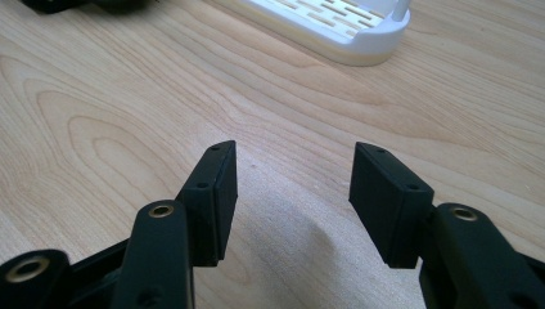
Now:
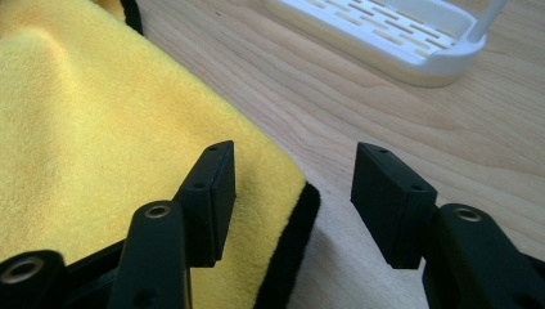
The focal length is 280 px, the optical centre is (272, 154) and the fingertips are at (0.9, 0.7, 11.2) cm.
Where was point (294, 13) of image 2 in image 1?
out of view
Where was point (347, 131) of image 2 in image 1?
[276, 109]
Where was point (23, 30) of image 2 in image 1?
out of view
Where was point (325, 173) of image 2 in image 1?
[252, 149]
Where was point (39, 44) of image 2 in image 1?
out of view
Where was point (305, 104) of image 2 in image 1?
[237, 86]
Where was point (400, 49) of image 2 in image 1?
[332, 30]
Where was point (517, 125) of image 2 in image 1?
[439, 99]
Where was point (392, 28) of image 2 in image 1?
[327, 11]
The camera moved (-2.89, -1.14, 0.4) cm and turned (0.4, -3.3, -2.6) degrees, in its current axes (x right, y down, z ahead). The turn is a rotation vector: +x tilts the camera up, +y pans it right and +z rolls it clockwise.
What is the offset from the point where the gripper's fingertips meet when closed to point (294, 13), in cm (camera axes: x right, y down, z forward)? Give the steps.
Match in image 1: out of view, so can't triangulate
Estimated depth ≈ 20.5 cm
Right of the camera = (x − centre x) × depth ÷ focal length = (294 − 272) × 20.5 ÷ 280 = 1.6 cm
Down from the camera = (y − centre y) × depth ÷ focal length = (13 − 154) × 20.5 ÷ 280 = -10.3 cm
From the fingertips = (right, down, depth) − fingertips = (1.6, -10.3, 20.5) − (0.9, 0.7, 11.2) = (0.7, -11.0, 9.3) cm
If I closed now, would that point be between the fingertips? no
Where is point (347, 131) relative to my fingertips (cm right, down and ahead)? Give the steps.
Match in image 1: (276, 109)
Lens distortion: small
Without the rotation = (276, 109) rotated by (-0.4, 3.3, 2.6) degrees = (294, 111)
Disparity in x = 294 − 347 = -53 px
Pixels from centre = 294 − 272 = 22 px
Depth = (focal length × move right − pixels from centre × move ahead) ÷ disparity = (280 × (-2.89) − 22 × 0.4) ÷ (-53) = (-809.2 − 8.8) ÷ (-53) = -818 ÷ (-53) = 15.4 cm
Right of the camera = (x − centre x) × depth ÷ focal length = (347 − 272) × 15.4 ÷ 280 = 4.1 cm
Down from the camera = (y − centre y) × depth ÷ focal length = (131 − 154) × 15.4 ÷ 280 = -1.3 cm
From the fingertips = (right, down, depth) − fingertips = (4.1, -1.3, 15.4) − (0.9, 0.7, 11.2) = (3.2, -2.0, 4.2) cm
If I closed now, would that point be between the fingertips? no
